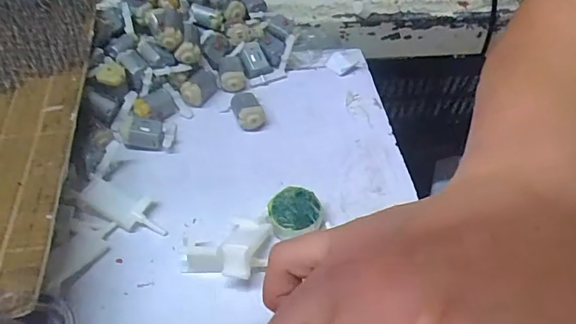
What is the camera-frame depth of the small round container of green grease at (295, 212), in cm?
30.5
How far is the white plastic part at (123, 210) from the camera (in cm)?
30.3
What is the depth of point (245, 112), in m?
0.354
